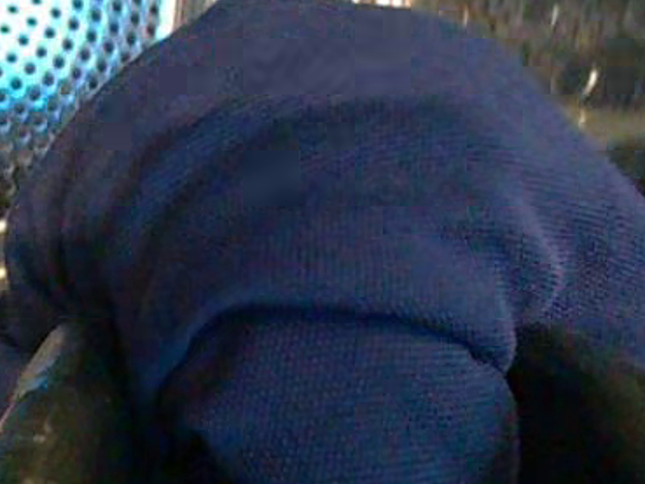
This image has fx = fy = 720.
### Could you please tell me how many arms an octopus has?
An octopus has eight arms.

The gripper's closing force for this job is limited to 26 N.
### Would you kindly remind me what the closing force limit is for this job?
The closing force is limited to 26 N.

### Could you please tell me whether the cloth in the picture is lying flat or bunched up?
Bunched up

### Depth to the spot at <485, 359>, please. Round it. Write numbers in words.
eight centimetres

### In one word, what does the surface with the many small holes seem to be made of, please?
Metal

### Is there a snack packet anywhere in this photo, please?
No, there isn't.

